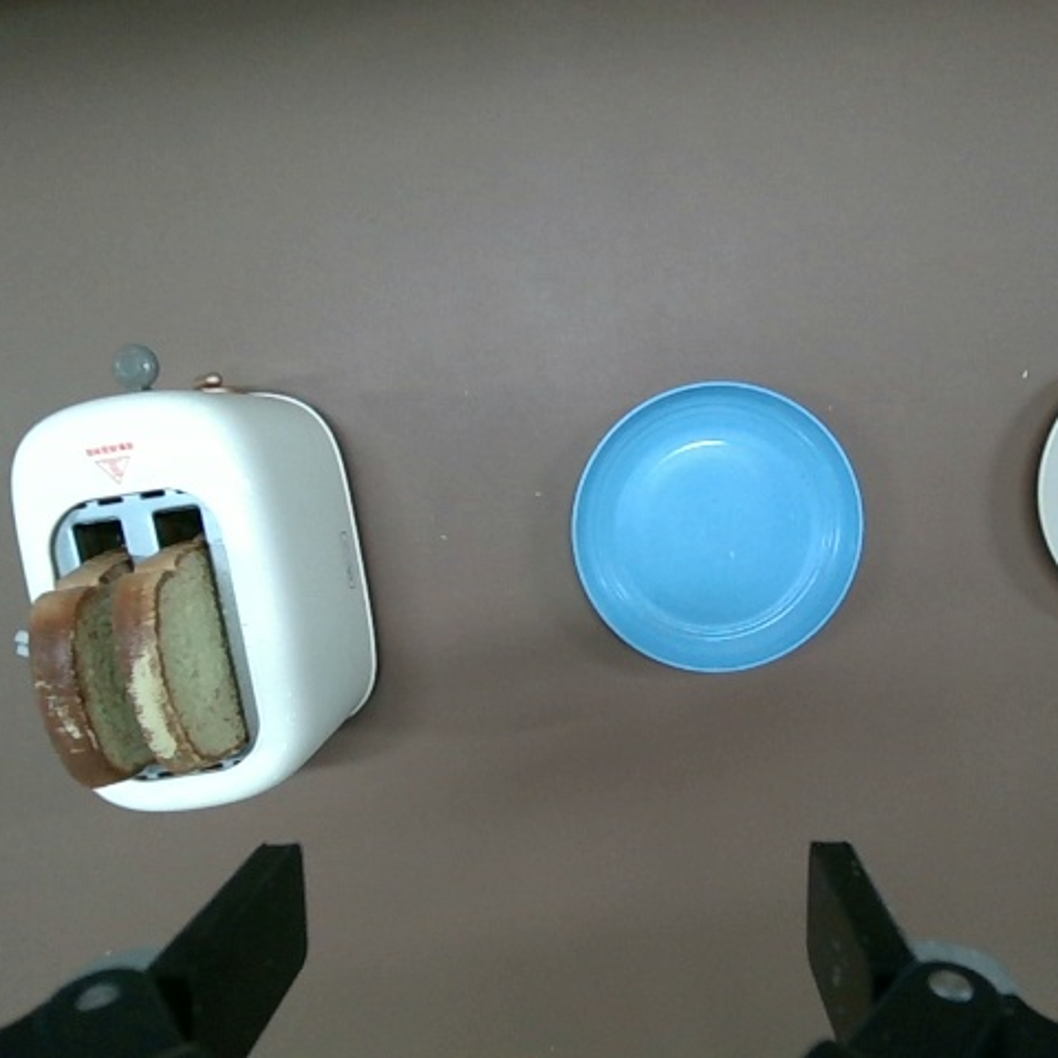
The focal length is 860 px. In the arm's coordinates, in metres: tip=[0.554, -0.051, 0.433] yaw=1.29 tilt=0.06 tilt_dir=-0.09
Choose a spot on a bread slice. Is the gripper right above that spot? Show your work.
Bread slice: at (173, 649)
Going straight down, the gripper lands at: (591, 538)
Error right in the picture ≈ -0.193 m
Error up in the picture ≈ -0.018 m
Picture right, in the arm's axes = (cos(yaw), sin(yaw)) = (cos(1.29), sin(1.29)) = (0.277, 0.961)
Picture up, in the arm's axes = (-sin(yaw), cos(yaw)) = (-0.961, 0.277)
Move = error right * picture right + error up * picture up = -0.193 * (0.277, 0.961) + (-0.018) * (-0.961, 0.277) = (-0.036, -0.190) m
Goal = tip + move = (0.554, -0.051) + (-0.036, -0.190) = (0.518, -0.241) m
Distance to move = sqrt((-0.036)^2 + (-0.190)^2) = 0.193 m
Lined up (within 0.02 m)? 0.193 >= 0.02, so no
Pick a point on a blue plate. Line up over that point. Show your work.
Blue plate: at (717, 516)
Going straight down, the gripper lands at: (591, 538)
Error right in the picture ≈ 0.087 m
Error up in the picture ≈ 0.012 m
Picture right, in the arm's axes = (cos(yaw), sin(yaw)) = (cos(1.29), sin(1.29)) = (0.277, 0.961)
Picture up, in the arm's axes = (-sin(yaw), cos(yaw)) = (-0.961, 0.277)
Move = error right * picture right + error up * picture up = 0.087 * (0.277, 0.961) + 0.012 * (-0.961, 0.277) = (0.013, 0.087) m
Goal = tip + move = (0.554, -0.051) + (0.013, 0.087) = (0.567, 0.036) m
Distance to move = sqrt(0.013^2 + 0.087^2) = 0.088 m
Lined up before the move (within 0.02 m)? 0.088 >= 0.02, so no
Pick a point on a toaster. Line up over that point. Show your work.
Toaster: at (153, 468)
Going straight down, the gripper lands at: (591, 538)
Error right in the picture ≈ -0.220 m
Error up in the picture ≈ 0.062 m
Picture right, in the arm's axes = (cos(yaw), sin(yaw)) = (cos(1.29), sin(1.29)) = (0.277, 0.961)
Picture up, in the arm's axes = (-sin(yaw), cos(yaw)) = (-0.961, 0.277)
Move = error right * picture right + error up * picture up = -0.220 * (0.277, 0.961) + 0.062 * (-0.961, 0.277) = (-0.121, -0.194) m
Goal = tip + move = (0.554, -0.051) + (-0.121, -0.194) = (0.433, -0.245) m
Distance to move = sqrt((-0.121)^2 + (-0.194)^2) = 0.229 m
Lined up before the move (within 0.02 m)? 0.229 >= 0.02, so no
